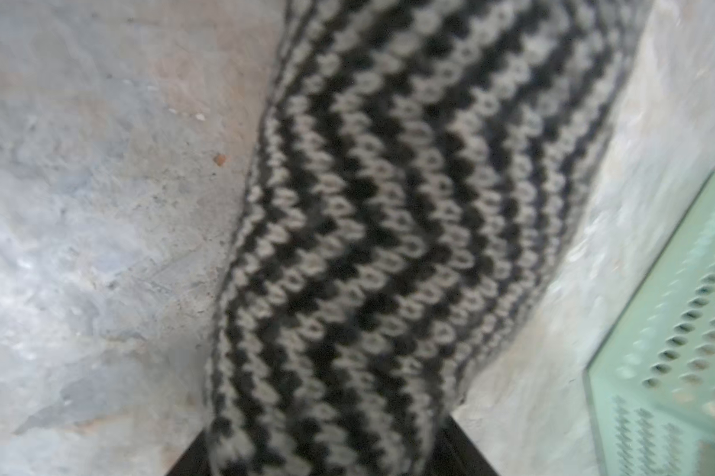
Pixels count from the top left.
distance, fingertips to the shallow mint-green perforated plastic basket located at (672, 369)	293 mm
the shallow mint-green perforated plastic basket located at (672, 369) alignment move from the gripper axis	right: 258 mm, down: 102 mm
